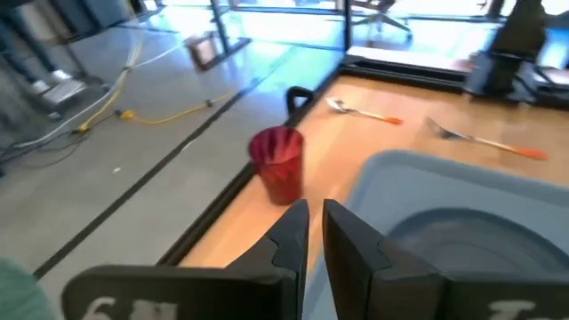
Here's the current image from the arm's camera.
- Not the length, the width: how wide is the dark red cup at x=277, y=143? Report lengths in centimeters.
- Probably around 7.3 cm.
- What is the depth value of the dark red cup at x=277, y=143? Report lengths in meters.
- 0.487 m, roughly.
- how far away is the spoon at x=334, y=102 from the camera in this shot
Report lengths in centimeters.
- 69.4 cm, roughly.
